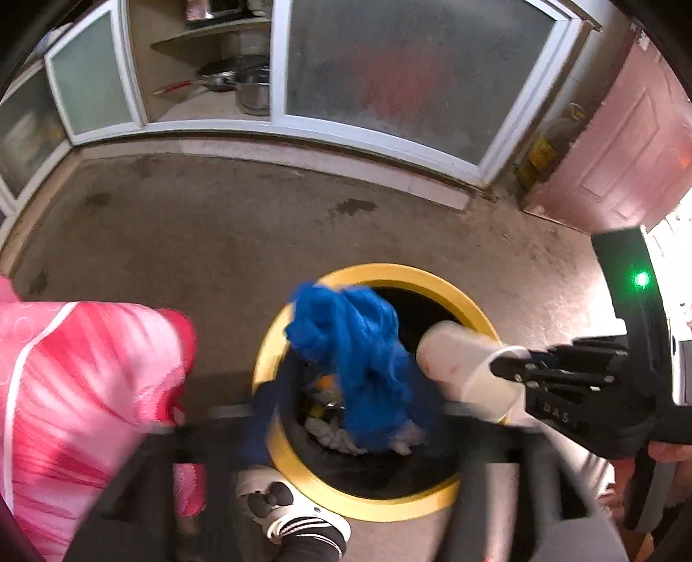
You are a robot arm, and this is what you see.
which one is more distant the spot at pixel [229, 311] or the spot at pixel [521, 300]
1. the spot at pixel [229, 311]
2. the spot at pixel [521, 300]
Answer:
2
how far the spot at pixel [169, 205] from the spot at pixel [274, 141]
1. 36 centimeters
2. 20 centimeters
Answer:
1
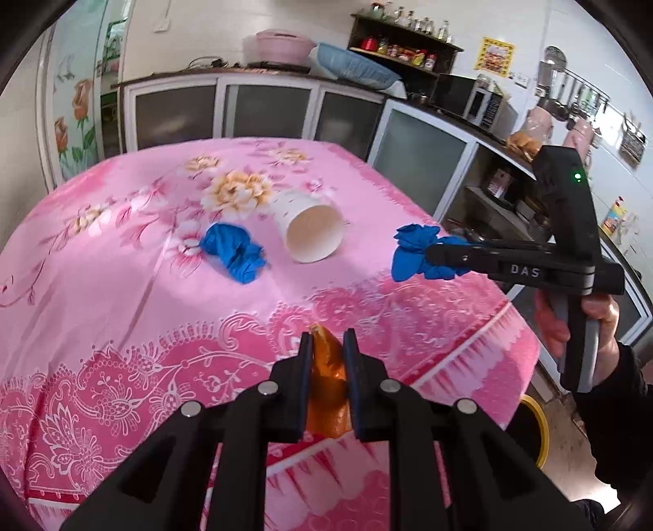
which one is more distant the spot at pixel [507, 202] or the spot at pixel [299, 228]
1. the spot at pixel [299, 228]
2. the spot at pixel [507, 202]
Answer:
2
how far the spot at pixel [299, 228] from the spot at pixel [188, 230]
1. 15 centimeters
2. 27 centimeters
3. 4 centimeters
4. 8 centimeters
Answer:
1
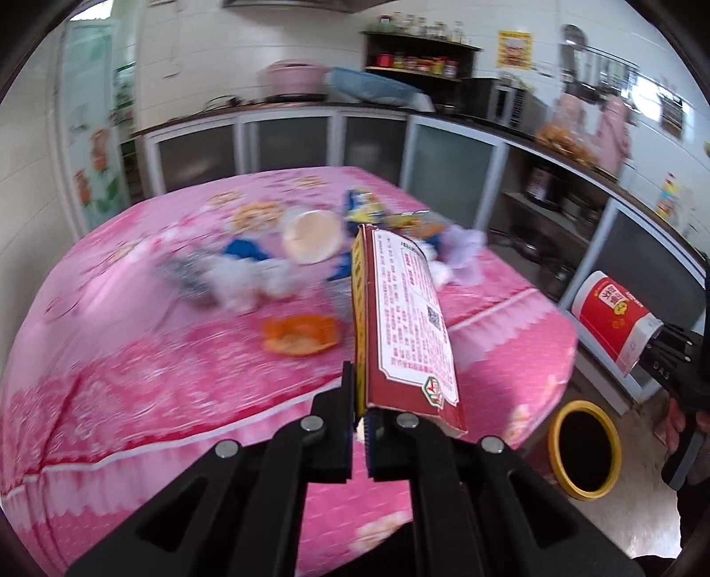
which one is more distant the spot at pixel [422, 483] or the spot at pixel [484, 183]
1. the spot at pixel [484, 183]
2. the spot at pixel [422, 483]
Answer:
1
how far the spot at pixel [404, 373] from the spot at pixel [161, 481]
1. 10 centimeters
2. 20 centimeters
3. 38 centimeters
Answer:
2
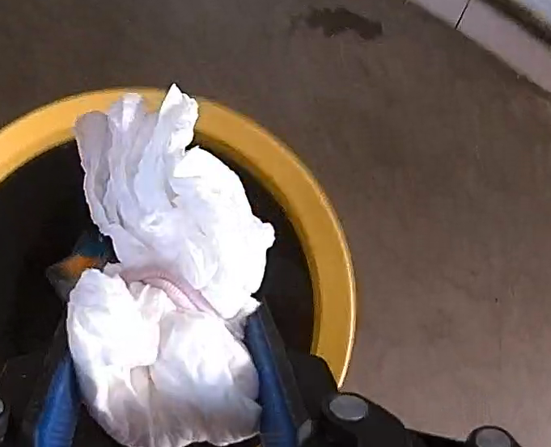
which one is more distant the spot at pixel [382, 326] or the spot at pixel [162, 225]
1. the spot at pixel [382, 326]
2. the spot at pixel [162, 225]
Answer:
1
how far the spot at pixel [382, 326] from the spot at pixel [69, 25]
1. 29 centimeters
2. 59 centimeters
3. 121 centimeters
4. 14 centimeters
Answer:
2
